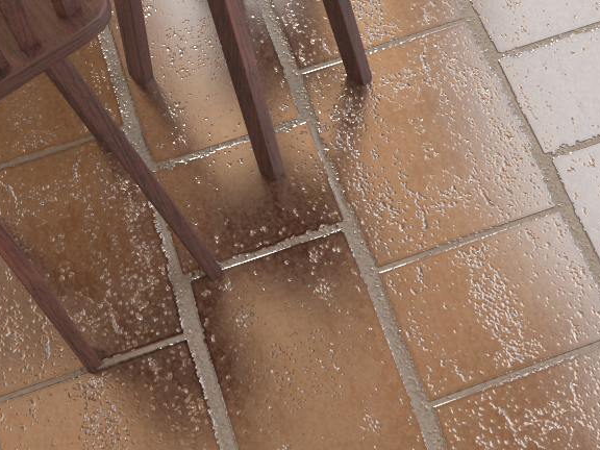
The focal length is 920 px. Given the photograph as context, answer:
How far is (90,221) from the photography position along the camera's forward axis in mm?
2013

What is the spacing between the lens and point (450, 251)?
191cm

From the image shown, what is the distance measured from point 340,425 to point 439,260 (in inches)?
15.7

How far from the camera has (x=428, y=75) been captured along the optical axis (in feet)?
6.87

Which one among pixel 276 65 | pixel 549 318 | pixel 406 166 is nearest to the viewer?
pixel 549 318

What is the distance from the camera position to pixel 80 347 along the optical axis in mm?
1791

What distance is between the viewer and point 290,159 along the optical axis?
2.03 metres

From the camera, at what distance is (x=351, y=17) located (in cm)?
190

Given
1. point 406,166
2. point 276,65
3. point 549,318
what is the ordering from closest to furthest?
point 549,318, point 406,166, point 276,65

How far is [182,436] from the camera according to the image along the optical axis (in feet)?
5.91

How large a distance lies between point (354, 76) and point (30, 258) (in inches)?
31.8

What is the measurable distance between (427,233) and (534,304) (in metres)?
0.27

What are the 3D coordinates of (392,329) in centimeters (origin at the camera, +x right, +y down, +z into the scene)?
(19, 21, 185)

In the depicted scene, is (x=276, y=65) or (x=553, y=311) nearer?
(x=553, y=311)

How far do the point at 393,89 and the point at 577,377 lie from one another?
76 centimetres

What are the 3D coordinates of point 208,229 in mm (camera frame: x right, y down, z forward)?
(-193, 10, 1981)

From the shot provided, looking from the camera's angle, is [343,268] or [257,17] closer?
[343,268]

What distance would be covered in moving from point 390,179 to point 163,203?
55 cm

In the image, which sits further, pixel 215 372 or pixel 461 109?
pixel 461 109

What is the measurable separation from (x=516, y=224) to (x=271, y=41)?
2.35ft

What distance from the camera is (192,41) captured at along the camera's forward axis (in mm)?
2185

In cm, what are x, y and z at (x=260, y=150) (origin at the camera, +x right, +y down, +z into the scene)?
(-8, -16, 195)

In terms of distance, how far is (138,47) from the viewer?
2006 mm
